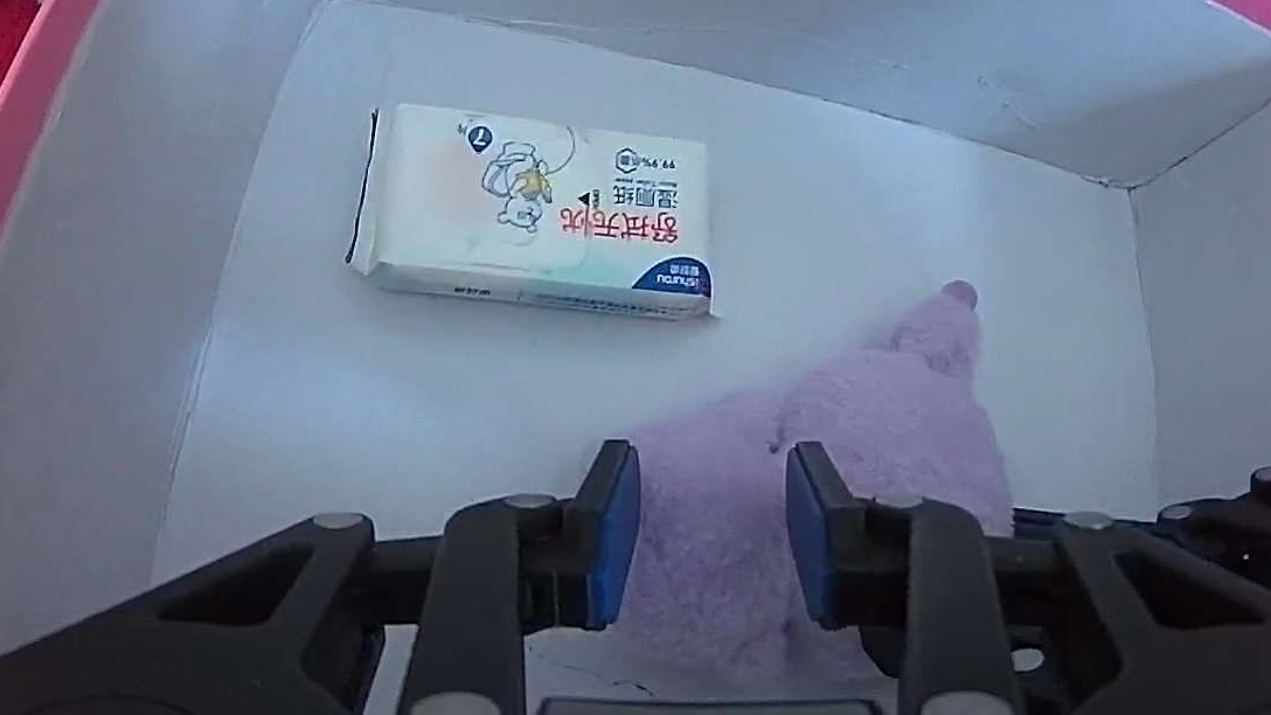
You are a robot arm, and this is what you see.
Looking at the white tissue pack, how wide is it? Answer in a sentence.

It's about 4.3 cm across.

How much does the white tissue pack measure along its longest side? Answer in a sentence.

It measures roughly 8.0 cm.

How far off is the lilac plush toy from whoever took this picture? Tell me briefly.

16.8 cm from the camera.

